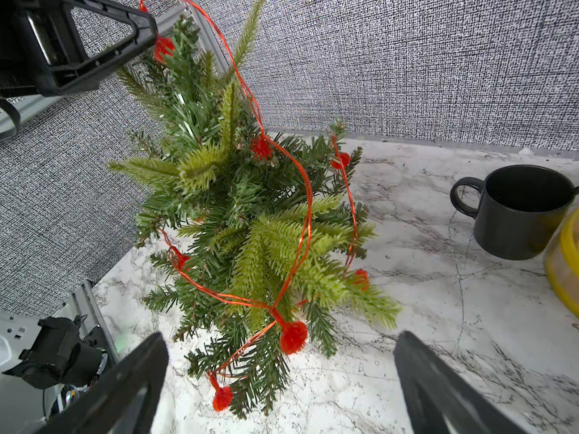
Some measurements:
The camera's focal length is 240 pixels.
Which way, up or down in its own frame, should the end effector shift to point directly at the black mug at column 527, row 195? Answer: Down
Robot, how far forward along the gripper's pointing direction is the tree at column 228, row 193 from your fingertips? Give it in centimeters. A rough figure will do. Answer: 12 centimeters
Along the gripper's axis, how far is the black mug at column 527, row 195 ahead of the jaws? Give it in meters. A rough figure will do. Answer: 0.25 meters
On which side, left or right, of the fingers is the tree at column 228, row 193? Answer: Left
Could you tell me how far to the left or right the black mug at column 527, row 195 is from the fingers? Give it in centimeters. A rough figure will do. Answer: Right 34 centimeters
